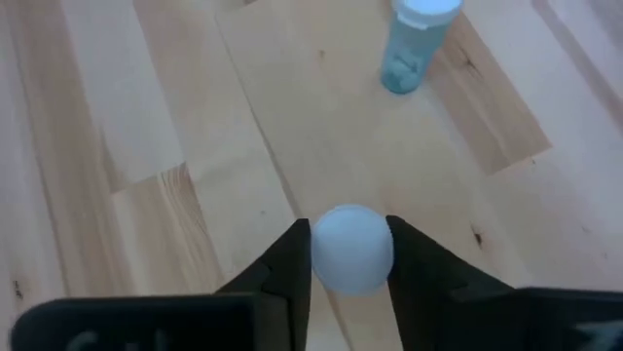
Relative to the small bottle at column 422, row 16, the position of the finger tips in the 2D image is lower.
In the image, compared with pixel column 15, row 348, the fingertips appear higher.
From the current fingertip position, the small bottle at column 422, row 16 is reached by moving 2.9 cm right, 7.2 cm up and 3.1 cm forward.
